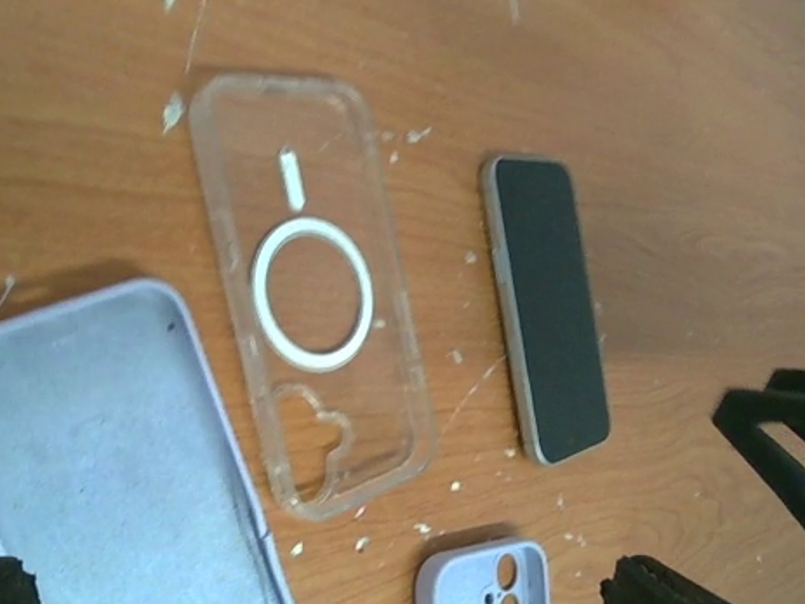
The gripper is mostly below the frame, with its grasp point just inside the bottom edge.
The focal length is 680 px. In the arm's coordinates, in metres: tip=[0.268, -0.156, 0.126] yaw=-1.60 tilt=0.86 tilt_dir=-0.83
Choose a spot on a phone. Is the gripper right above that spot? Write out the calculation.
Phone: pixel (531, 195)
Where the gripper would land: (47, 521)
Offset right in the image ≈ 0.218 m
Offset up in the image ≈ 0.137 m
Image right, in the arm's axes = (cos(yaw), sin(yaw)) = (cos(-1.60), sin(-1.60)) = (-0.029, -1.000)
Image up, in the arm's axes = (-sin(yaw), cos(yaw)) = (1.000, -0.029)
Move = offset right × image right + offset up × image up = 0.218 × (-0.029, -1.000) + 0.137 × (1.000, -0.029) = (0.131, -0.222) m
New position = tip + move = (0.268, -0.156) + (0.131, -0.222) = (0.399, -0.378) m
Length of the move = √(0.131² + (-0.222)²) = 0.258 m
Lined up (within 0.02 m)? 0.258 ≥ 0.02, so no
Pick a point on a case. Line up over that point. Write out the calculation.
Case: pixel (284, 143)
Where the gripper would land: (47, 521)
Offset right in the image ≈ 0.077 m
Offset up in the image ≈ 0.128 m
Image right, in the arm's axes = (cos(yaw), sin(yaw)) = (cos(-1.60), sin(-1.60)) = (-0.029, -1.000)
Image up, in the arm's axes = (-sin(yaw), cos(yaw)) = (1.000, -0.029)
Move = offset right × image right + offset up × image up = 0.077 × (-0.029, -1.000) + 0.128 × (1.000, -0.029) = (0.126, -0.081) m
New position = tip + move = (0.268, -0.156) + (0.126, -0.081) = (0.394, -0.237) m
Length of the move = √(0.126² + (-0.081)²) = 0.150 m
Lined up already (within 0.02 m)? 0.150 ≥ 0.02, so no
